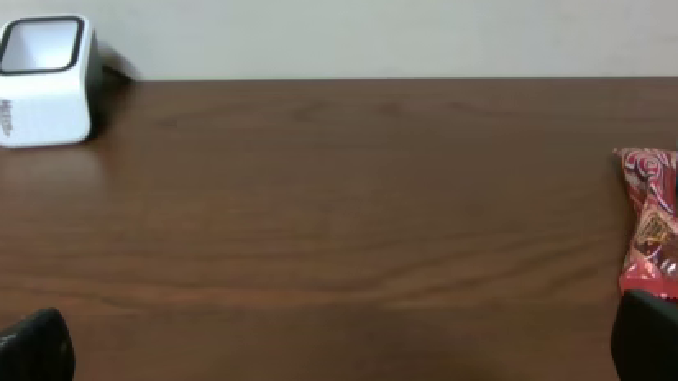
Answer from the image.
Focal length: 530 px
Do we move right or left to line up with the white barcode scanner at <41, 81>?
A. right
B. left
B
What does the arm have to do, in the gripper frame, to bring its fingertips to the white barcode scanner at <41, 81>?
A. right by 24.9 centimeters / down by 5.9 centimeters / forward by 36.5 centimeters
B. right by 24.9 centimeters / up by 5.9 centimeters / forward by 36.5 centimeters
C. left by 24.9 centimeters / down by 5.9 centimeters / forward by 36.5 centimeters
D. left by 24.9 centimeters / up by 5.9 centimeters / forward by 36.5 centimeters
C
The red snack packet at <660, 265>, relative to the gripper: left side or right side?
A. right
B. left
A
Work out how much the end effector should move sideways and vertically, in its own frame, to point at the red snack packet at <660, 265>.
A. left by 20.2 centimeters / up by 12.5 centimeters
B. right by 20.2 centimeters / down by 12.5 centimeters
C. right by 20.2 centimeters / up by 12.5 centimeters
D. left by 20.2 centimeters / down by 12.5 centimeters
B
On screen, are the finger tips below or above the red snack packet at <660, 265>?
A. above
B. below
B
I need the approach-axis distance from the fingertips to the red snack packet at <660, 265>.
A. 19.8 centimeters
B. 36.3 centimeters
A
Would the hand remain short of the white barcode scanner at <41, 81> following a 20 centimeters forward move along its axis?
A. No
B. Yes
B
